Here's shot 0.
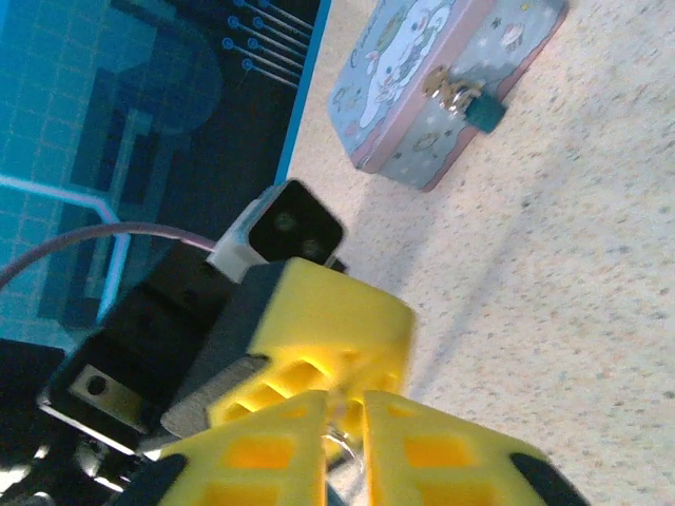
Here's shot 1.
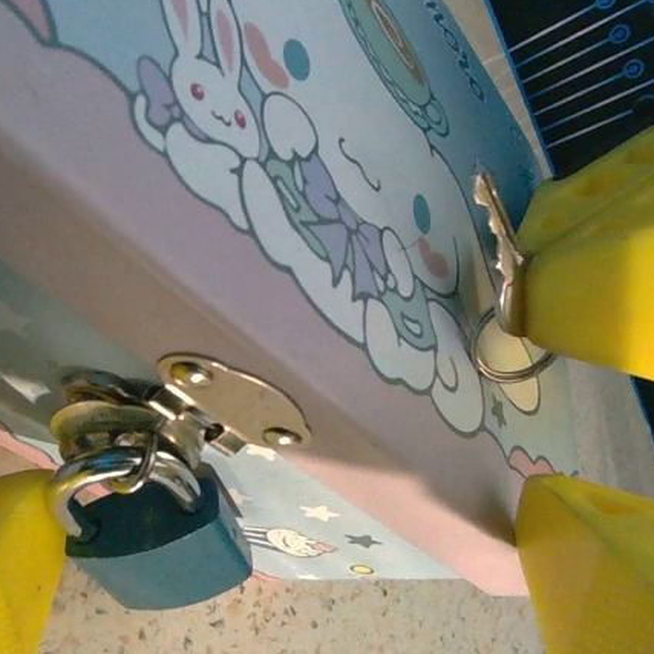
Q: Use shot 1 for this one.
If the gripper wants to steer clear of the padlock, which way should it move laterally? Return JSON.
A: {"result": "right"}
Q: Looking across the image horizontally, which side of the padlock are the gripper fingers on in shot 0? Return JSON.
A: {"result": "left"}
